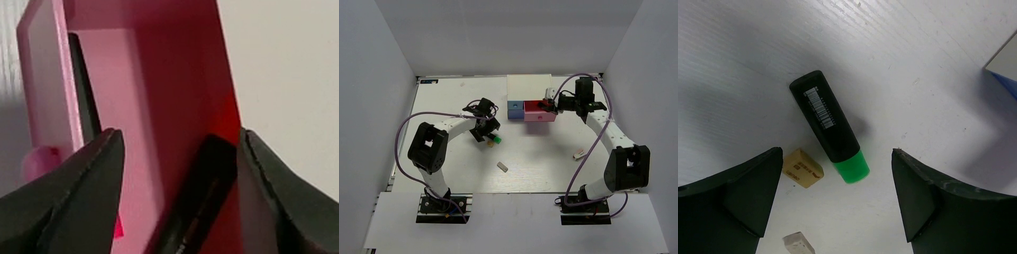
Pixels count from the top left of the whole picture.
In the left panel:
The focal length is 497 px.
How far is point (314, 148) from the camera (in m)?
0.23
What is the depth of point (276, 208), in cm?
8.8
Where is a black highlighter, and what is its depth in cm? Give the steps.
Location: (194, 204)
Edge pixels: (176, 194), (216, 216)
Size in pixels = sqrt((216 - 176)^2 + (216 - 194)^2) = 46 px
True size: about 2.4 cm
Distance = focal length * true size / size in pixels = 497 * 2.4 / 46 = 25.9 cm
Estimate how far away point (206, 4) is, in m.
0.26
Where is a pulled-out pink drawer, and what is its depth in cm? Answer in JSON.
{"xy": [42, 47], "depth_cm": 21.2}
